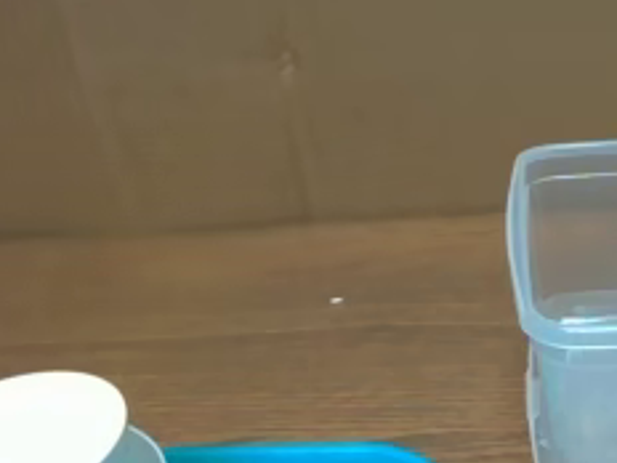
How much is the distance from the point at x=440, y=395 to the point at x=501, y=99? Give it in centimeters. Approx. 24.4 cm
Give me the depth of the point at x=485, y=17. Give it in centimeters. Approx. 56.8 cm
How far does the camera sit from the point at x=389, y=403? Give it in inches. Approx. 17.2 in
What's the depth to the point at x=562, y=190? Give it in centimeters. Approx. 42.0 cm
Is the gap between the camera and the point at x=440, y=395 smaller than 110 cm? Yes
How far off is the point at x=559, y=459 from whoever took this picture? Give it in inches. Approx. 13.6 in
